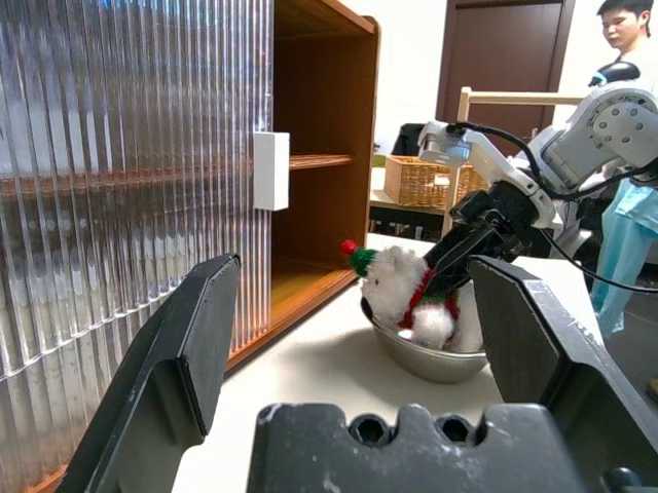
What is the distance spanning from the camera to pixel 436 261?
1.152 ft

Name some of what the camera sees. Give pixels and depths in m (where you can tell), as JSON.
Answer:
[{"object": "person", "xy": [626, 231]}, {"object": "wicker basket", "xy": [416, 183], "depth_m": 1.128}]

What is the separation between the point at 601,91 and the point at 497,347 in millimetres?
329

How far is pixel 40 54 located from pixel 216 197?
0.131 metres

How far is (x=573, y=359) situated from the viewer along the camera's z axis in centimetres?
6.8

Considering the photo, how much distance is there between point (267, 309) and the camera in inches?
14.53

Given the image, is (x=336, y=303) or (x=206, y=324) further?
(x=336, y=303)

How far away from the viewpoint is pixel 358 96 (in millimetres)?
505

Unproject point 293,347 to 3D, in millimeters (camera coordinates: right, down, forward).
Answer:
(-33, 90, 368)

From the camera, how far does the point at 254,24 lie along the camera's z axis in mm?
300

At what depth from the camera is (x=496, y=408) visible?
61 millimetres

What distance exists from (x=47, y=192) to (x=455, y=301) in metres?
0.287

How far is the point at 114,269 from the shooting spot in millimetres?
226

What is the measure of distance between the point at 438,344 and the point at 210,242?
19.4 cm

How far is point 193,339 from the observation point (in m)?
0.071

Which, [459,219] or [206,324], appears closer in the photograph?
[206,324]

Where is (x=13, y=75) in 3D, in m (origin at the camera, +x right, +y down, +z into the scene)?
(-0.136, -0.075, 0.172)

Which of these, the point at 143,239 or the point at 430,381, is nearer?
the point at 143,239
